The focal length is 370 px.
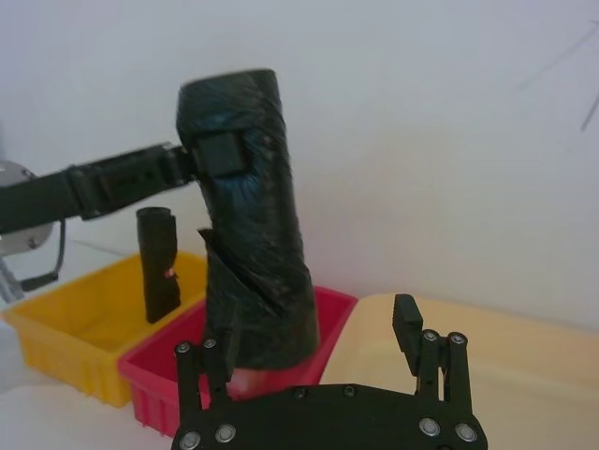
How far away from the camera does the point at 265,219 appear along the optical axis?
220 millimetres

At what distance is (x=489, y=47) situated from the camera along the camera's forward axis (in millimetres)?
337

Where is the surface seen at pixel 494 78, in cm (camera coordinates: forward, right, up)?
(34.4, 18.6, 13.8)

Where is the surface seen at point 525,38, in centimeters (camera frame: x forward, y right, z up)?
(32.3, 20.2, 16.5)

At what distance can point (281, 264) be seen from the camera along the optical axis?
0.229m

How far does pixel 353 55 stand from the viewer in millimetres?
397

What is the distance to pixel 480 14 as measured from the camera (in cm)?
33.2

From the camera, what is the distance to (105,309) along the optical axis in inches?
20.91

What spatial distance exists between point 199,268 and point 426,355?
0.448 metres

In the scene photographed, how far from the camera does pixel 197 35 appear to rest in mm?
476

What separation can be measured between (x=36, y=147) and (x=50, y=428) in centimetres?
53.7

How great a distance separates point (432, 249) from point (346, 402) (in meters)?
0.346

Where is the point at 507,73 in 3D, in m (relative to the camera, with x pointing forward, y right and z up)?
(0.338, 0.195, 0.140)

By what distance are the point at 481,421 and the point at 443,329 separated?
0.307 ft

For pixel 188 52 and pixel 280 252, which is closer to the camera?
pixel 280 252

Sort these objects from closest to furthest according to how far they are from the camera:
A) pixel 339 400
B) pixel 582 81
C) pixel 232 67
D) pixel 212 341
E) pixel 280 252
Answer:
pixel 339 400
pixel 212 341
pixel 280 252
pixel 582 81
pixel 232 67

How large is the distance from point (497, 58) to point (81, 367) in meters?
0.503

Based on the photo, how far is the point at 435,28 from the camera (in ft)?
1.156

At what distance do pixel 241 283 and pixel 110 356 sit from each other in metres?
0.206

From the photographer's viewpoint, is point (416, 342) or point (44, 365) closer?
point (416, 342)

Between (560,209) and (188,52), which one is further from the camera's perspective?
(188,52)

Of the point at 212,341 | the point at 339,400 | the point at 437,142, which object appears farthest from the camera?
the point at 437,142

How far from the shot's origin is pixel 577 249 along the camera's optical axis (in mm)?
357
